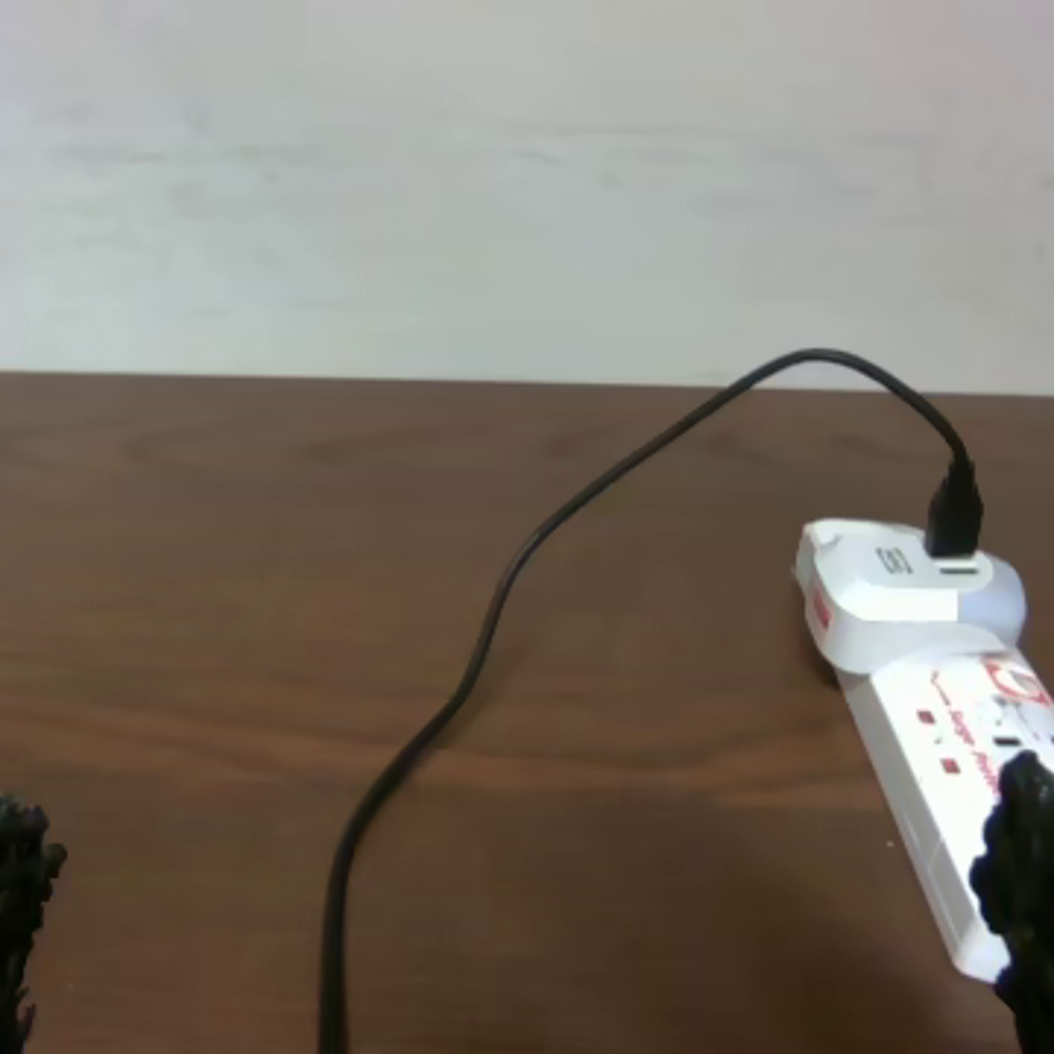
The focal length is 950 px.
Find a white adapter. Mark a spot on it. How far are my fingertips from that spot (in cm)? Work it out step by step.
Where the fingertips would meet: pixel (484, 871), depth: about 9.5 cm
White adapter: pixel (914, 616), depth: about 32.5 cm
Ahead = object depth - fingertip depth = 32.5 - 9.5 = 23.0 cm
Right of the fingertips: about 14.7 cm
Down from the fingertips: about -0.3 cm
Total distance = sqrt(ahead^2 + right^2 + down^2) = sqrt(23.0^2 + 14.7^2 + (-0.3)^2) = 27.3 cm
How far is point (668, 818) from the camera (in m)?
0.310
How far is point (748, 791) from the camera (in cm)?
32.0
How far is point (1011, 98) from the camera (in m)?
0.520
